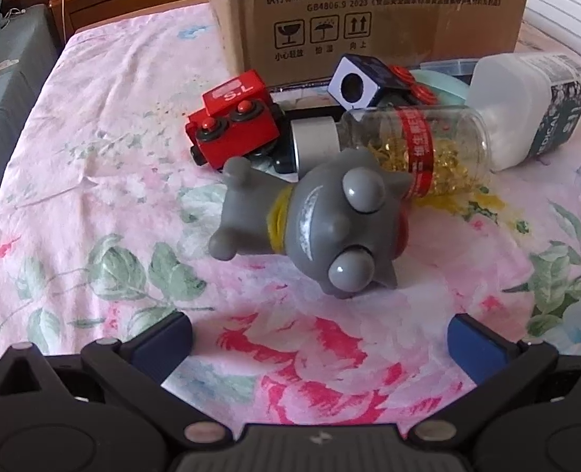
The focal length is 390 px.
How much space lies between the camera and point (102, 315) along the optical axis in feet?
0.527

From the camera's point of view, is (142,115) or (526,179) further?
(142,115)

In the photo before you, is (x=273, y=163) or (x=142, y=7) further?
(x=142, y=7)

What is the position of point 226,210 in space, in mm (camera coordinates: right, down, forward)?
(-24, -10, 146)

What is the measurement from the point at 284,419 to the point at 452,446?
87 mm

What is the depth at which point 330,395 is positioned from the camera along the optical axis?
0.135 meters

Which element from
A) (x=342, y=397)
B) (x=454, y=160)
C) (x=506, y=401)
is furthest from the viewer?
(x=454, y=160)

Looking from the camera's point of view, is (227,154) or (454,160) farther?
(227,154)

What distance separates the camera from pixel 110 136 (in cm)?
24.1

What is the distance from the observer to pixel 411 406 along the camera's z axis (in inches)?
5.13

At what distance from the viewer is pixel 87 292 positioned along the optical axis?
0.168m

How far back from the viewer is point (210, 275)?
172 millimetres

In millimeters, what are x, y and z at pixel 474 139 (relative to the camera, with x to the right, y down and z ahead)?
(84, -44, 162)

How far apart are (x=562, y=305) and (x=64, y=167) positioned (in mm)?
296

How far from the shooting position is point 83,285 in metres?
0.171

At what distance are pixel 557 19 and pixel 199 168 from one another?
578 millimetres

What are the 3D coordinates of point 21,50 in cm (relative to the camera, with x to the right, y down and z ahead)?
(-60.2, -39.6, 64.0)

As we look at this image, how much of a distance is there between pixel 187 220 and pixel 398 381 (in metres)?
0.125

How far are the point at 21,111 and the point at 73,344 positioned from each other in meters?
0.628

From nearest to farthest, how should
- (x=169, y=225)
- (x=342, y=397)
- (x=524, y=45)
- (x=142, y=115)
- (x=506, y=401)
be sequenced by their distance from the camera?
1. (x=506, y=401)
2. (x=342, y=397)
3. (x=169, y=225)
4. (x=142, y=115)
5. (x=524, y=45)

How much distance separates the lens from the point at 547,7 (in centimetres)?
42.8

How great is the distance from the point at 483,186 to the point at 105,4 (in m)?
1.133

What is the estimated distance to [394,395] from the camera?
0.438 ft
